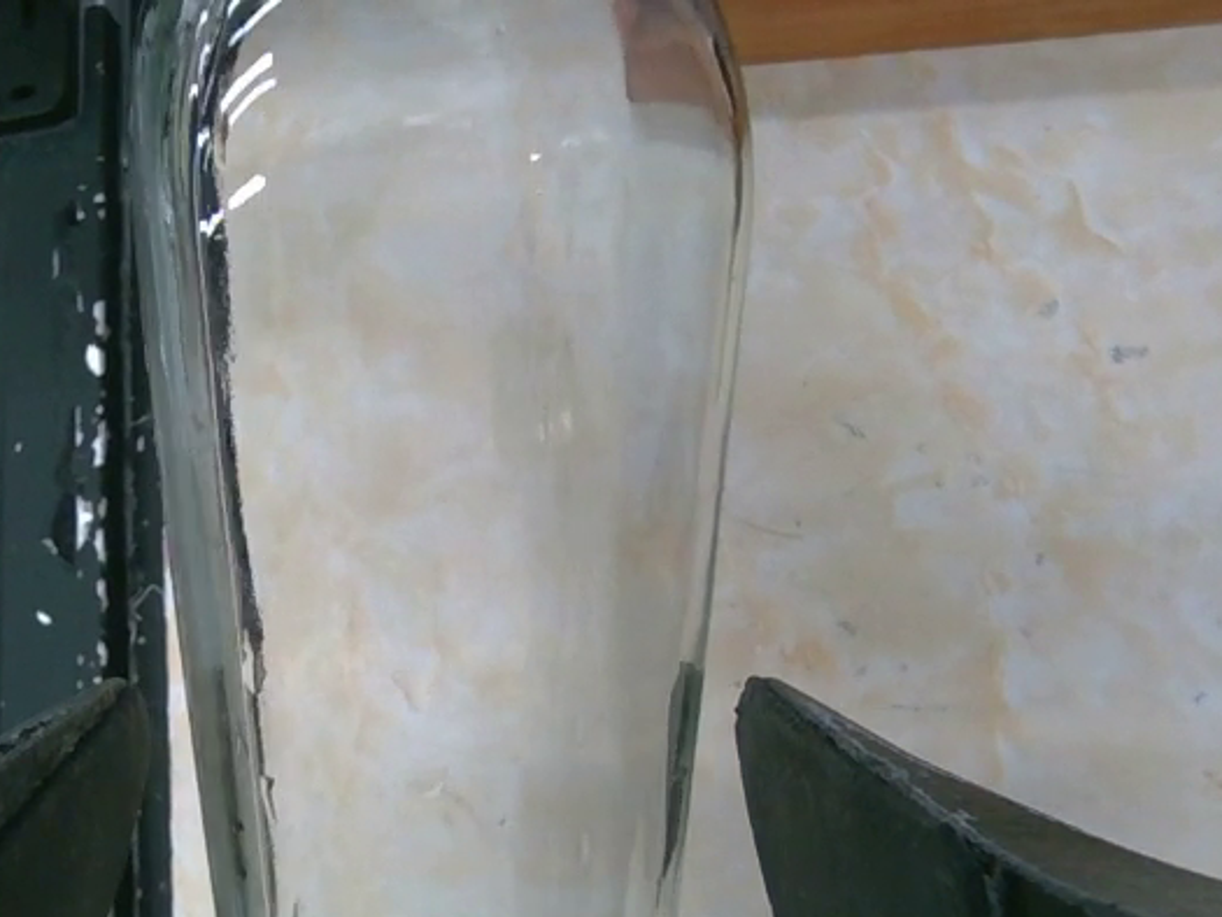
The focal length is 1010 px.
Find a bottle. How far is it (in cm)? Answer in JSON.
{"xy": [443, 173], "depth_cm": 34.8}
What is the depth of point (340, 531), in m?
0.337
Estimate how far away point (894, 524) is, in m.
0.303
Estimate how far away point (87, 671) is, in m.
0.346
